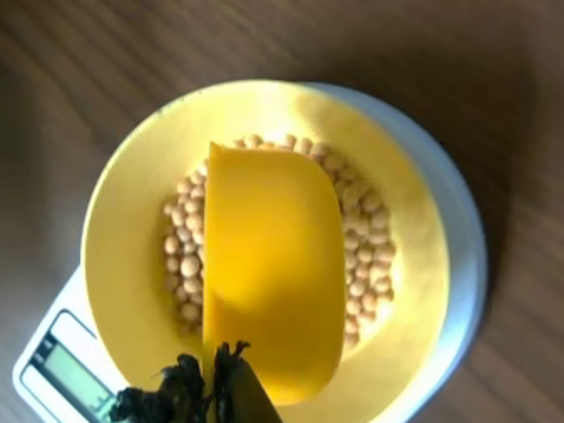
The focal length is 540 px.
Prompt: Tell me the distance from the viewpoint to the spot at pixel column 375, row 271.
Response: 8.0 inches

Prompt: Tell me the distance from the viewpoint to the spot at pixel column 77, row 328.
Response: 9.9 inches

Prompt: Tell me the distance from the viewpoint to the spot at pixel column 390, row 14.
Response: 9.6 inches

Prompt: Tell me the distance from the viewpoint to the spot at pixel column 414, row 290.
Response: 7.3 inches

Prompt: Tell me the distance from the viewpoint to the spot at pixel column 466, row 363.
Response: 9.6 inches

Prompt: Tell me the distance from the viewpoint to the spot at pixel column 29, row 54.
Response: 10.8 inches

